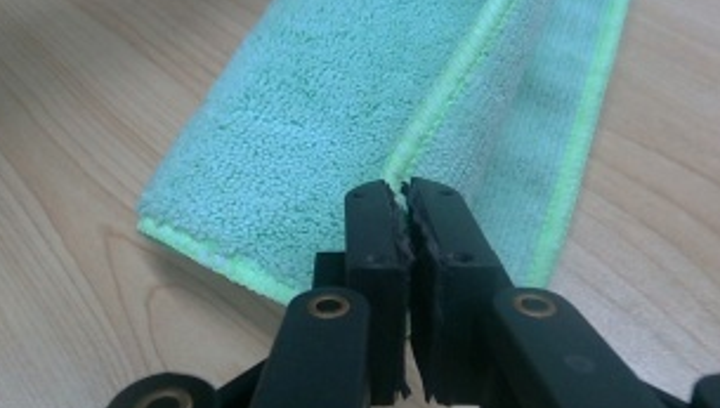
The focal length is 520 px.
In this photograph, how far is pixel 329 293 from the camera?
0.074m

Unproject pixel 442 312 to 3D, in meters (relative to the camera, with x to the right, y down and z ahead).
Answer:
(0.012, 0.016, 0.075)

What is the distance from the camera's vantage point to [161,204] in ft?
0.538

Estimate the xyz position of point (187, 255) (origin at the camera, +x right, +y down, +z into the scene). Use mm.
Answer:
(-55, 17, 164)

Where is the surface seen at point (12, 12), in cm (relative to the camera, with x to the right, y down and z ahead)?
(-16.4, -9.0, 23.6)

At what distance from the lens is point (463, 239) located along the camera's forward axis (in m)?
0.082

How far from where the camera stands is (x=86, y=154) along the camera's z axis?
7.43 inches

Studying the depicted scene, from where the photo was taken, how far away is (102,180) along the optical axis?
0.182 meters

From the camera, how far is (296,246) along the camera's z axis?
15.2cm

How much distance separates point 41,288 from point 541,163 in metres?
0.165

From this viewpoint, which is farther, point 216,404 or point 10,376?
point 10,376

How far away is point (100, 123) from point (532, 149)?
0.158 m

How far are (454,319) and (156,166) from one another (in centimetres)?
13.8

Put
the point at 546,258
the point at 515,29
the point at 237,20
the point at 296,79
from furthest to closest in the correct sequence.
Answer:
1. the point at 237,20
2. the point at 296,79
3. the point at 515,29
4. the point at 546,258

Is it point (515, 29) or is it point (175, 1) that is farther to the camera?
point (175, 1)

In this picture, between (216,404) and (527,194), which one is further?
(527,194)

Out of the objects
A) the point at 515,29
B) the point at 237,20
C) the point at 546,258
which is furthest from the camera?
the point at 237,20

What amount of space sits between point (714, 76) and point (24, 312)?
9.37 inches

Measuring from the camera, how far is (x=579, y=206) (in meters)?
0.154

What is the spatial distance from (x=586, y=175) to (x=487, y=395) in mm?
106

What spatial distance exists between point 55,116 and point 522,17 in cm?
17.9

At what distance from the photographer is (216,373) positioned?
14.5cm

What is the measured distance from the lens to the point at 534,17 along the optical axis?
174mm
